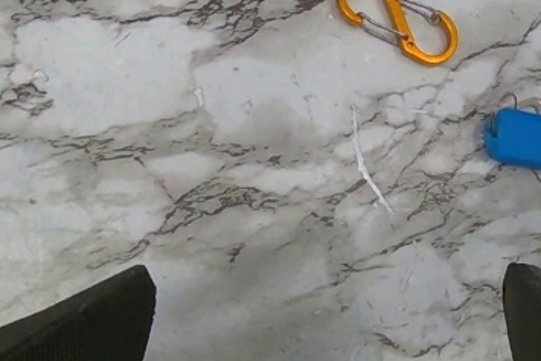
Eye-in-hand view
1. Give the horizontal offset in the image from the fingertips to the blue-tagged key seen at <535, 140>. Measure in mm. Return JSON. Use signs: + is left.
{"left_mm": -79}
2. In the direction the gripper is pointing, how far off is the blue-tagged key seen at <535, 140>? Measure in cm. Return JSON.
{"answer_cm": 9.1}
